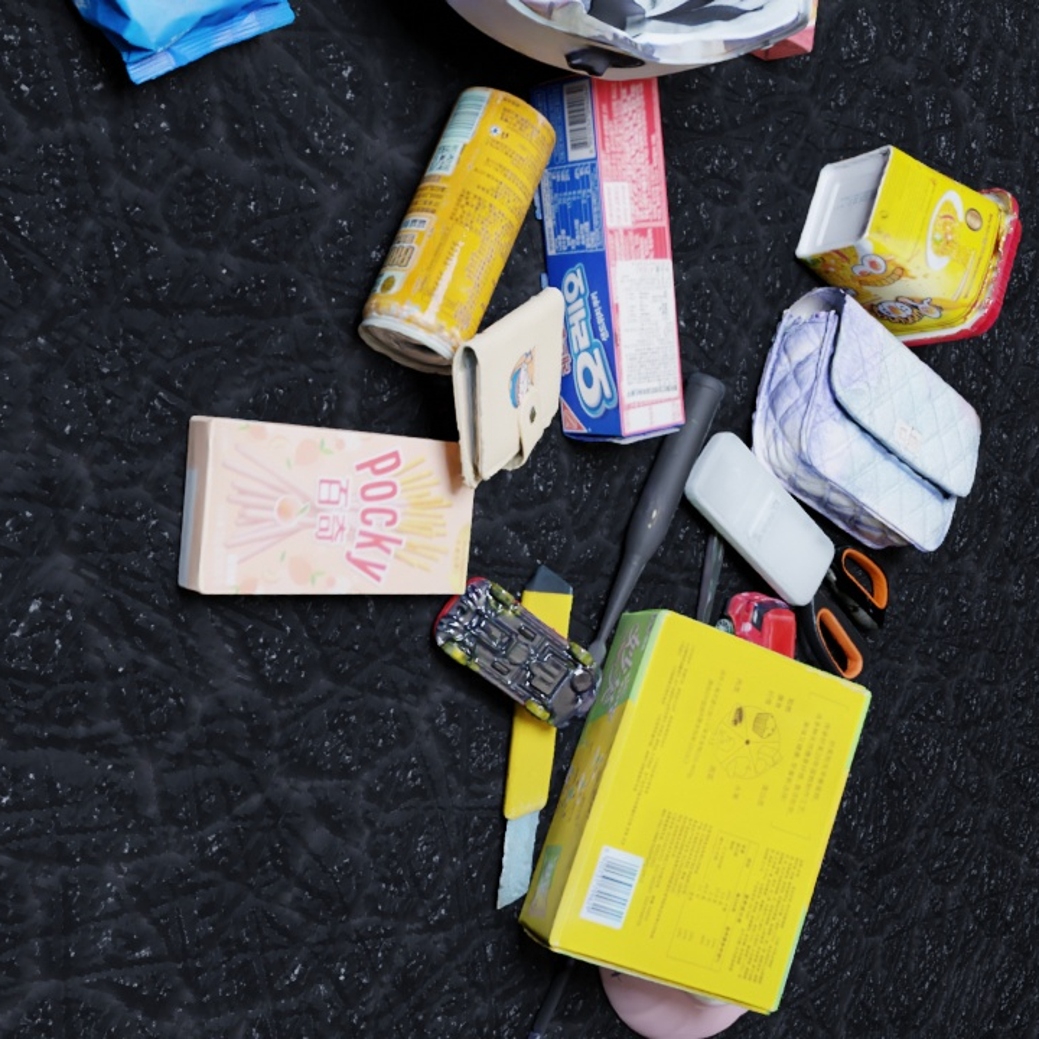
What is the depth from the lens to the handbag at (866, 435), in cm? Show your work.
Edge pixels: (768, 352), (952, 520)
True size parallel to the image plane ~ 17.9 cm
Size in the image = sqrt((952 - 768)**2 + (520 - 352)**2) = 249 px
Focal length ~ 1320 px
Depth = focal length * true size / size in the image = 1320 * 17.9 / 249 = 94.9 cm
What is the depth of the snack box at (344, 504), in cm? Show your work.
Edge pixels: (184, 504), (471, 523)
True size parallel to the image plane ~ 14.8 cm
Size in the image = sqrt((471 - 184)**2 + (523 - 504)**2) = 288 px
Depth = focal length * true size / size in the image = 1320 * 14.8 / 288 = 67.8 cm
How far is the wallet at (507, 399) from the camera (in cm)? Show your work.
Edge pixels: (558, 289), (469, 486)
True size parallel to the image plane ~ 11.8 cm
Size in the image = sqrt((558 - 469)**2 + (486 - 289)**2) = 216 px
Depth = focal length * true size / size in the image = 1320 * 11.8 / 216 = 72.1 cm
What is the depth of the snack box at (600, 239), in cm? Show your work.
Edge pixels: (593, 78), (623, 442)
True size parallel to the image plane ~ 21.4 cm
Size in the image = sqrt((623 - 593)**2 + (442 - 78)**2) = 365 px
Depth = focal length * true size / size in the image = 1320 * 21.4 / 365 = 77.4 cm
